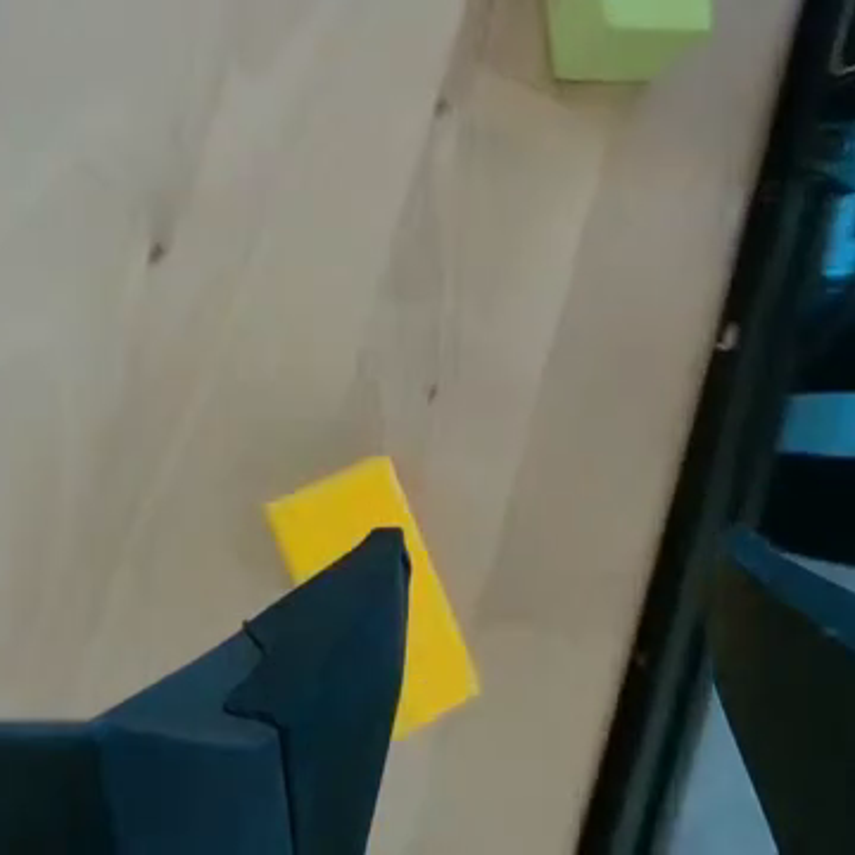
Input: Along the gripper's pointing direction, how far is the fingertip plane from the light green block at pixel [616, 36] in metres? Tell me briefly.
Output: Around 0.11 m forward.
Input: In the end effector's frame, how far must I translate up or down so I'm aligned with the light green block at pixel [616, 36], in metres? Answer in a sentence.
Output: Go 0.08 m up.
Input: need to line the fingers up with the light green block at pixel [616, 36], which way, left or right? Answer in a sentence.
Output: That's right.
